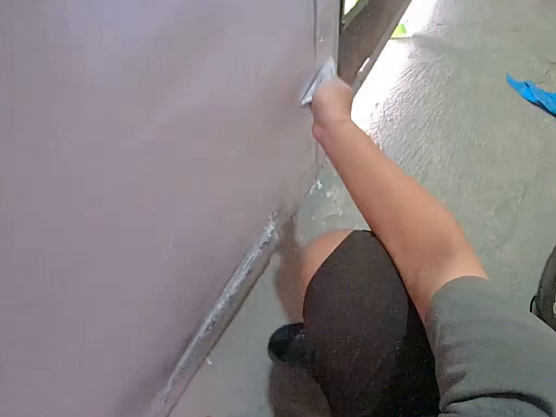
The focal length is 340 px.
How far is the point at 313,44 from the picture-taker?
1.528 ft

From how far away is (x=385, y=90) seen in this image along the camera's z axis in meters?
0.98

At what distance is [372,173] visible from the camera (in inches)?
15.91

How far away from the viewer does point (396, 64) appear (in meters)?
1.00

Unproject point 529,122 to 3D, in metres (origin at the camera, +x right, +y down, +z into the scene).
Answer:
(0.842, -0.285, 0.889)

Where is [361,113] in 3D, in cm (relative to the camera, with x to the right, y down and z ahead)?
(24.4, -28.0, 95.6)

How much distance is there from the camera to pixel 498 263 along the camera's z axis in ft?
2.54

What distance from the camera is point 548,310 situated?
63.8 cm

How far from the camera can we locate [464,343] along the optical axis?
215 millimetres

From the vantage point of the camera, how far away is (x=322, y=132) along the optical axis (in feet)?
1.48

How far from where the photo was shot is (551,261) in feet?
2.29

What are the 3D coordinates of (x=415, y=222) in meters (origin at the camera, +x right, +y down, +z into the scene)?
(0.153, 0.017, 0.359)
